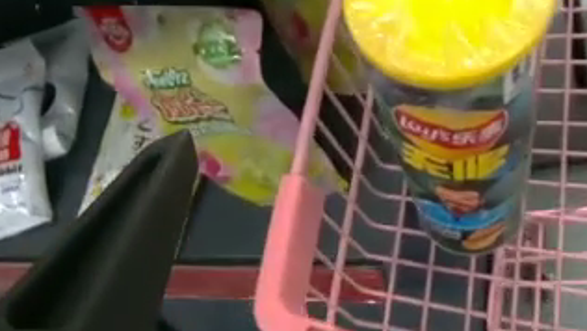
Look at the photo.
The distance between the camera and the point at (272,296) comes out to 26.8 cm.
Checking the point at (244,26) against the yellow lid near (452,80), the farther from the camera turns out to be the point at (244,26).
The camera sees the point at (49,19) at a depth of 76.6 cm.
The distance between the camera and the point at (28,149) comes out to 68.0 cm.
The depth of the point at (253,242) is 54.6 cm.
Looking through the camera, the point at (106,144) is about 64.1 cm away.
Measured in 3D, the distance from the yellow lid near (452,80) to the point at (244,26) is 23.0 cm.
